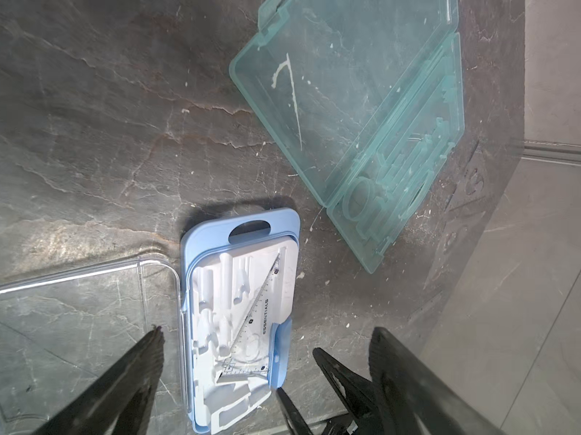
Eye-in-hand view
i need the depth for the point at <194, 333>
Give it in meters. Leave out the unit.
0.188
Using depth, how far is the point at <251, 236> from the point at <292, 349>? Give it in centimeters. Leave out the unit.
17.5
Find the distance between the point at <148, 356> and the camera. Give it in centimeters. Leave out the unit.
8.0
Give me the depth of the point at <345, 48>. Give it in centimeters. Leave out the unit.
20.6
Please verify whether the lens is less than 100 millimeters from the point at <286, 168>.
No
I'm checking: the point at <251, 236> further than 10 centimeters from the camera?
Yes
